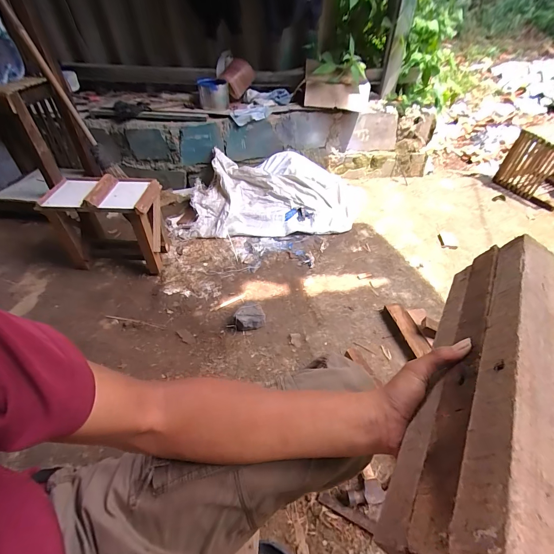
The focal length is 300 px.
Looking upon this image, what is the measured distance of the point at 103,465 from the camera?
39.0 cm

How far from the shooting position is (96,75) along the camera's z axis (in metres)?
1.785

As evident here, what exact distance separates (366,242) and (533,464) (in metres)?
1.215

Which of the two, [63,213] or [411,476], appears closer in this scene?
[411,476]

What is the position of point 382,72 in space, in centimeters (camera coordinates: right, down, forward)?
(58.2, -112.8, 166.0)

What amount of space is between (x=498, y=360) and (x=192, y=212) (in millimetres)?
1396

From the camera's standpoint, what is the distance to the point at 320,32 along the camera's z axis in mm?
1530

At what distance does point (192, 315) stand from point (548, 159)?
6.400 feet

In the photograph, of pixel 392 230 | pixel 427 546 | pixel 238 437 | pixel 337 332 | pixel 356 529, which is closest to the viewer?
pixel 427 546

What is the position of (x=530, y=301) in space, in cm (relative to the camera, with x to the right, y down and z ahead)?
(25.6, 2.4, 30.4)

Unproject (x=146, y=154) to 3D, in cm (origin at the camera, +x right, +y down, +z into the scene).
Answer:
(-68.1, -64.0, 156.8)

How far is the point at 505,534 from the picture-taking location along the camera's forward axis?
0.160m

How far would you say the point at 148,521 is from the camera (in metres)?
0.337

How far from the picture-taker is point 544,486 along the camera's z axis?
0.184 meters

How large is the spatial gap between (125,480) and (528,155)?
7.147 feet

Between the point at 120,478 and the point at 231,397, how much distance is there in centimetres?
17.4

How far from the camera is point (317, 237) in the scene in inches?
53.23

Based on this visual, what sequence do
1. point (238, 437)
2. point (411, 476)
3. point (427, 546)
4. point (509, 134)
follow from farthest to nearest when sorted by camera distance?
1. point (509, 134)
2. point (238, 437)
3. point (411, 476)
4. point (427, 546)

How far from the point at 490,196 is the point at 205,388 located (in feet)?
6.283

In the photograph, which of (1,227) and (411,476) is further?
(1,227)

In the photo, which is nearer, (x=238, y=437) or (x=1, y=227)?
(x=238, y=437)

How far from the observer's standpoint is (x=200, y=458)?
1.049 feet

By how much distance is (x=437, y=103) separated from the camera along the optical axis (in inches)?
65.08
